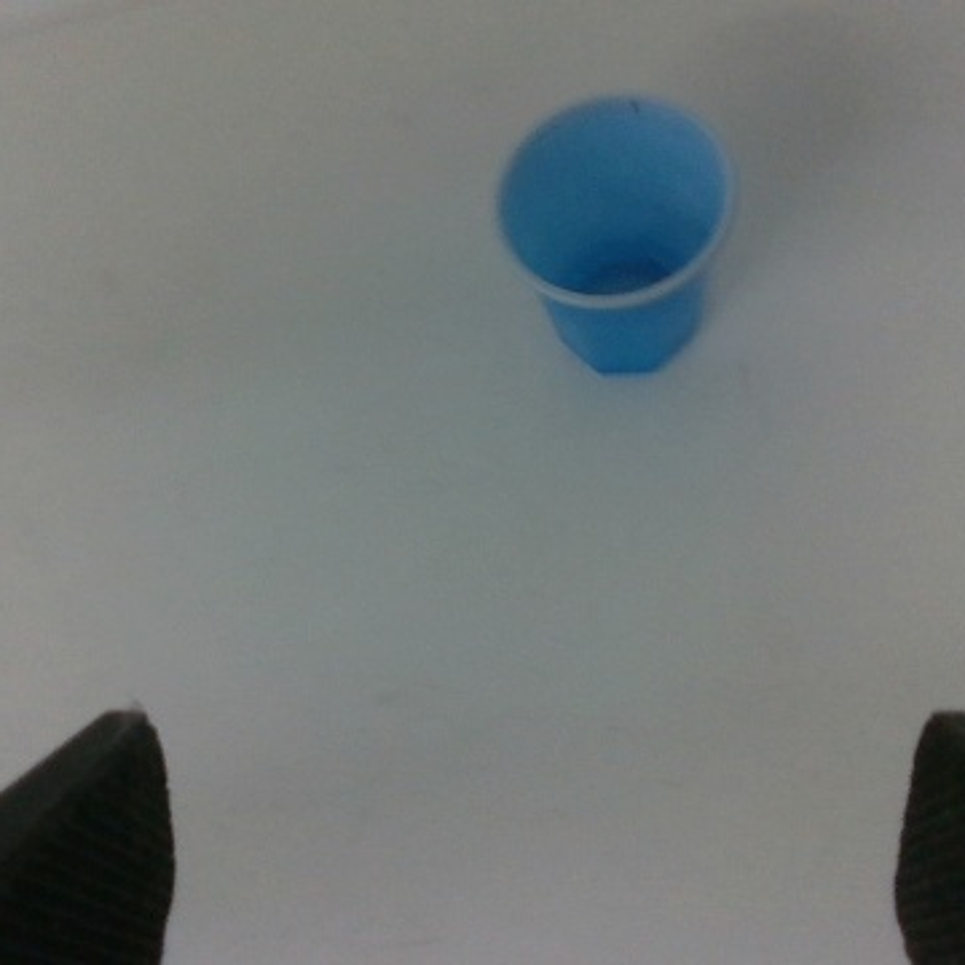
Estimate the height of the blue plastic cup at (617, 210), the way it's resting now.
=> 7.6 cm.
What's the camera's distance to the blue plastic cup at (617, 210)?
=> 40.1 cm.
